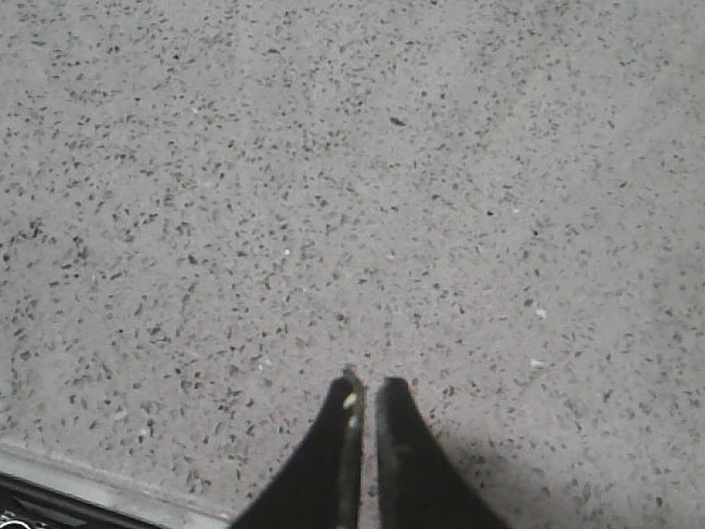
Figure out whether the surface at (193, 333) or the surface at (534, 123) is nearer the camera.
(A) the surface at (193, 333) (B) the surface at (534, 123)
(A) the surface at (193, 333)
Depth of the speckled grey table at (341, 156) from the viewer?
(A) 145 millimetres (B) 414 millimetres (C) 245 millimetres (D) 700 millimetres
(C) 245 millimetres
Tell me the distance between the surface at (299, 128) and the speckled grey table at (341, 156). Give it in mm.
21 millimetres
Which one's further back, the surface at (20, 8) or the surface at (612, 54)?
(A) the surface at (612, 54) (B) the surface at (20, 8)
(A) the surface at (612, 54)
